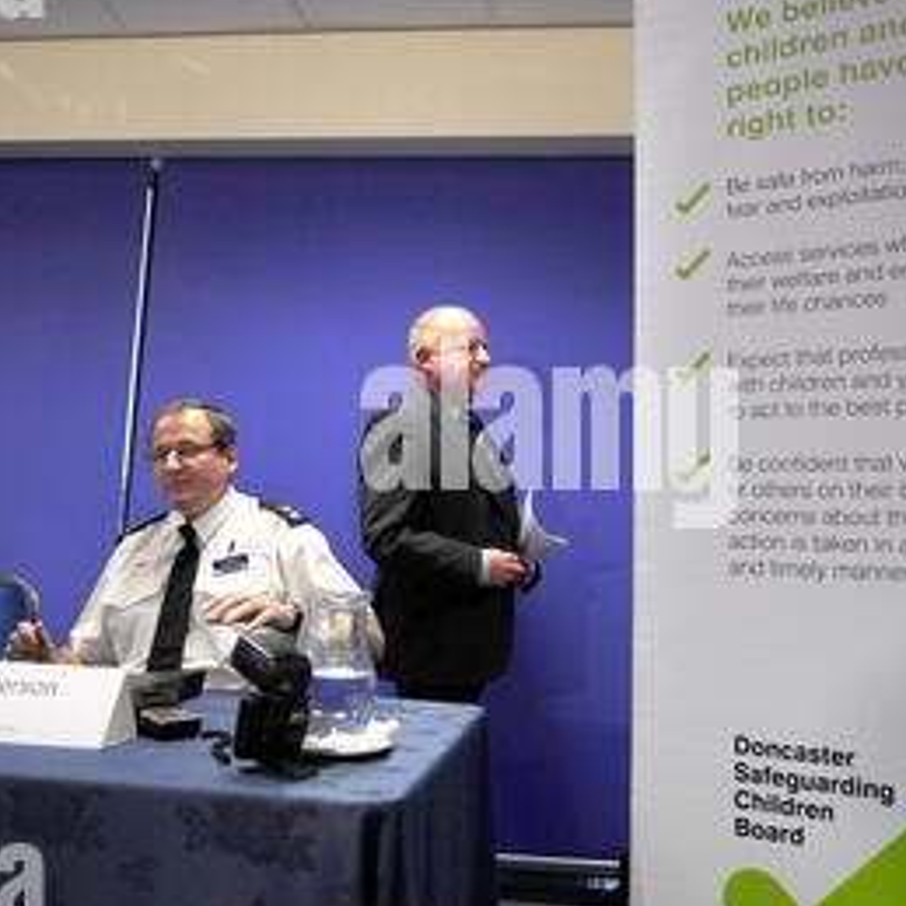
[INFO] range to the seated man in police uniform seen at <218, 568>: 1.90m
[INFO] the standing man in dark jacket seen at <442, 519> depth (from camera): 2.20m
[INFO] distance camera to the water bottle: 1.36m
[INFO] the black tie depth from viewpoint: 1.86m
[INFO] the spot at pixel <110, 393> range from camera: 2.97m
[INFO] depth reading for the spot at pixel <271, 64>: 2.90m
